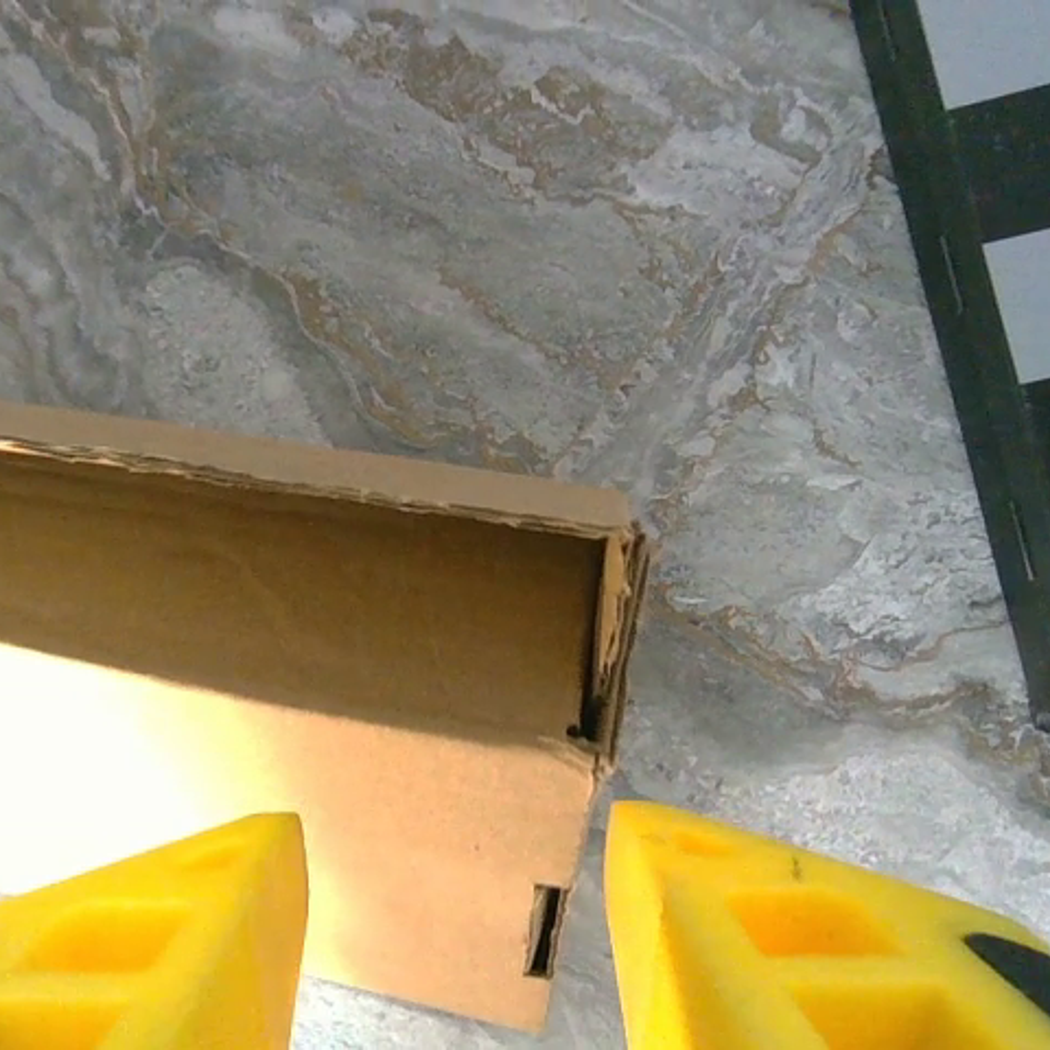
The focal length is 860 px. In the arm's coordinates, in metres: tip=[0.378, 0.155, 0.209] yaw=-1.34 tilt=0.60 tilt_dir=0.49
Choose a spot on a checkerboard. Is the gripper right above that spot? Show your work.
Checkerboard: pixel (1009, 99)
Going straight down, the gripper lands at: (554, 708)
Gap right in the picture ≈ 0.133 m
Gap up in the picture ≈ 0.167 m
Picture right, in the arm's axes = (cos(yaw), sin(yaw)) = (cos(-1.34), sin(-1.34)) = (0.229, -0.973)
Picture up, in the arm's axes = (-sin(yaw), cos(yaw)) = (0.973, 0.229)
Move = gap right · picture right + gap up · picture up = 0.133 · (0.229, -0.973) + 0.167 · (0.973, 0.229) = (0.193, -0.091) m
Goal = tip + move = (0.378, 0.155) + (0.193, -0.091) = (0.571, 0.064) m
Distance to move = √(0.193² + (-0.091)²) = 0.213 m
Lined up (within 0.02 m)? 0.213 ≥ 0.02, so no
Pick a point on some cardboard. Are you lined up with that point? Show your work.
Cardboard: pixel (57, 644)
Going straight down, the gripper lands at: (554, 708)
Gap right in the picture ≈ -0.076 m
Gap up in the picture ≈ 0.024 m
Picture right, in the arm's axes = (cos(yaw), sin(yaw)) = (cos(-1.34), sin(-1.34)) = (0.229, -0.973)
Picture up, in the arm's axes = (-sin(yaw), cos(yaw)) = (0.973, 0.229)
Move = gap right · picture right + gap up · picture up = -0.076 · (0.229, -0.973) + 0.024 · (0.973, 0.229) = (0.006, 0.079) m
Goal = tip + move = (0.378, 0.155) + (0.006, 0.079) = (0.384, 0.234) m
Distance to move = √(0.006² + 0.079²) = 0.079 m
Lined up (within 0.02 m)? 0.079 ≥ 0.02, so no
